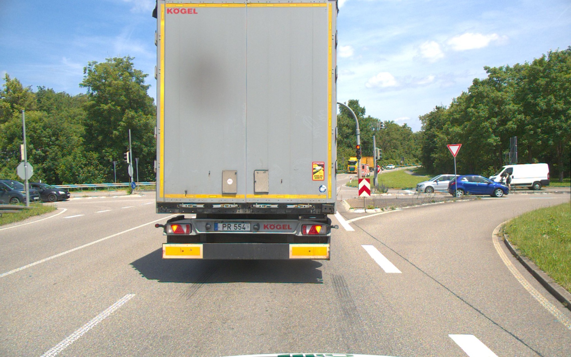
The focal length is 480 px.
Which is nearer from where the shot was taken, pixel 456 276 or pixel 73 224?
pixel 456 276

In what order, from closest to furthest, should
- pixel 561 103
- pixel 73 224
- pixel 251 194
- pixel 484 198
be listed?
pixel 251 194, pixel 73 224, pixel 484 198, pixel 561 103

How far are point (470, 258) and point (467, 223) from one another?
674 cm

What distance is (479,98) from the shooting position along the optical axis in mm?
53765

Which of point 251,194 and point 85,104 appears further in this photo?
point 85,104

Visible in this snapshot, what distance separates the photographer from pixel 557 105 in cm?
4690

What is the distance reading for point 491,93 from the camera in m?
50.4

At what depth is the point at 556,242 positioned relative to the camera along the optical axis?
8.94 metres

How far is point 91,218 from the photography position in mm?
18191

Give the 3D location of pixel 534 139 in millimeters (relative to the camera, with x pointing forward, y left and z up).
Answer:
(48327, -24594, 3408)

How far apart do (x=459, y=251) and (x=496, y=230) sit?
442 cm

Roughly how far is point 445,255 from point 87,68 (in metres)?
52.1

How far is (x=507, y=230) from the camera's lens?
12.3 m

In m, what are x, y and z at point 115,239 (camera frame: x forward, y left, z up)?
(12.03, 4.38, -1.52)

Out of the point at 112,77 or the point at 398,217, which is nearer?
the point at 398,217

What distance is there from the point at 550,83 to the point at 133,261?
164ft

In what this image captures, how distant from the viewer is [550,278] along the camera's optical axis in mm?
6820

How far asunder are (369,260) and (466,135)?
157 feet

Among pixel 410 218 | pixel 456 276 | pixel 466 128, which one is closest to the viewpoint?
pixel 456 276

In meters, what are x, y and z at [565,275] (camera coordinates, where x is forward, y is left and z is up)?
(6.57, -3.77, -1.30)

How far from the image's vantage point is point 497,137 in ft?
165

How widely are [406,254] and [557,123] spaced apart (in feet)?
147

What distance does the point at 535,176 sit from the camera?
139ft
